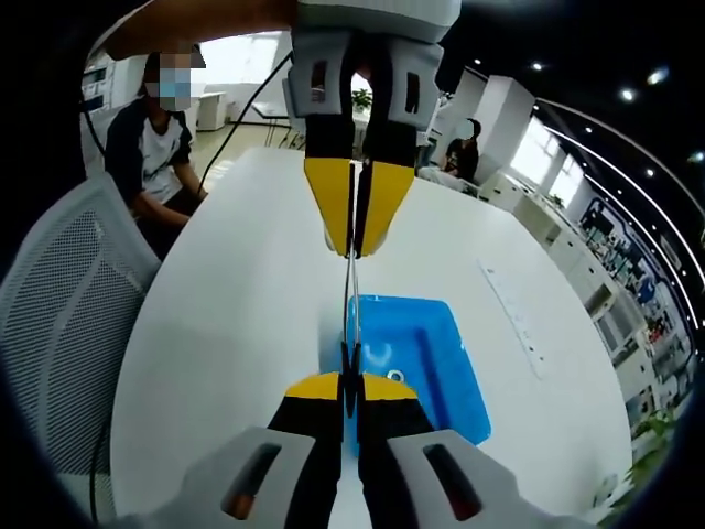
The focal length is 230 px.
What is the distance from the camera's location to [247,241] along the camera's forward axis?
31.5cm

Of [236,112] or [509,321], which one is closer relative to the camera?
[509,321]

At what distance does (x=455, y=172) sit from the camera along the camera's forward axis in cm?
213.1

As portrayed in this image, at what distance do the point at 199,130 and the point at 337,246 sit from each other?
4.572m

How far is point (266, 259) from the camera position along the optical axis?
0.301 metres

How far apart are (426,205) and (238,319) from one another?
1.807ft

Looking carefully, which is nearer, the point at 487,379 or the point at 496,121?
the point at 487,379

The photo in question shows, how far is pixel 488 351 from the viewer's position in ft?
0.955

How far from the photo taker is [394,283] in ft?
1.114

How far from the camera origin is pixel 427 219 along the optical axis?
0.537 m

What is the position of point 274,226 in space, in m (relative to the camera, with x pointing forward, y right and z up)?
(0.358, -0.129, 0.070)

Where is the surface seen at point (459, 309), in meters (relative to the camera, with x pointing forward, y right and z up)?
(0.340, 0.167, -0.063)

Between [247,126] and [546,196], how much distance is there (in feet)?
21.372

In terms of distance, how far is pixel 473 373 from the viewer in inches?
7.72

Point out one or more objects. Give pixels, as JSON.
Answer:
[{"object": "thin metal tweezers", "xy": [349, 314]}]

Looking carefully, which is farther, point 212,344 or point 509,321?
point 509,321

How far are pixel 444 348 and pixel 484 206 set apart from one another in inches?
32.04

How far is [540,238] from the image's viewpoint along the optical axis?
97.41 inches
